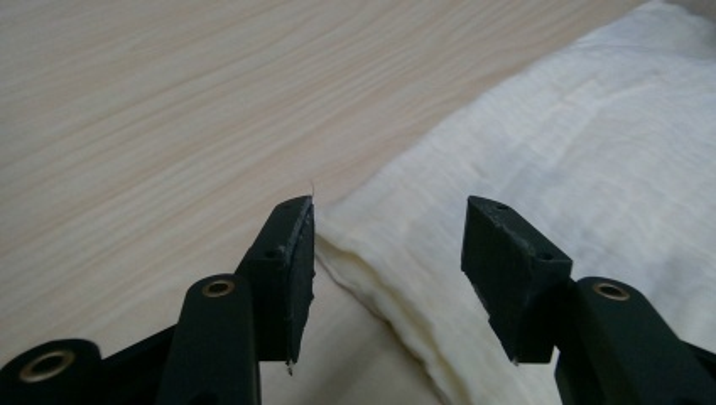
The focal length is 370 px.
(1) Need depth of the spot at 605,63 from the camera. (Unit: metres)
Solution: 0.227 metres
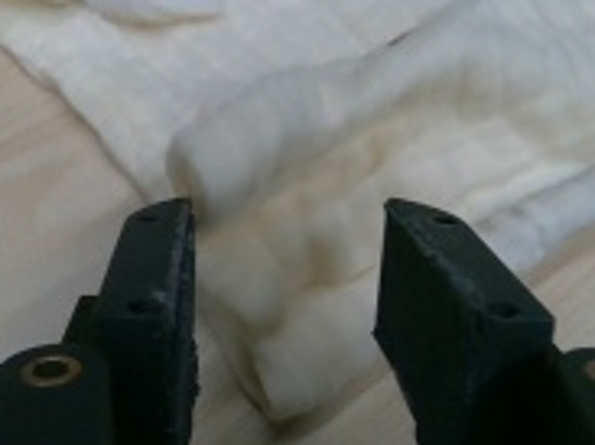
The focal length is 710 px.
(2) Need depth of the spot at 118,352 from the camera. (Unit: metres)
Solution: 0.073 metres
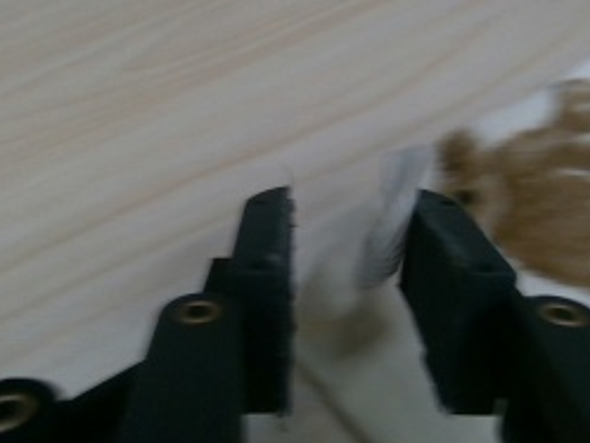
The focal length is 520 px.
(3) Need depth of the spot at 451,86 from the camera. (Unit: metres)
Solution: 0.154 metres
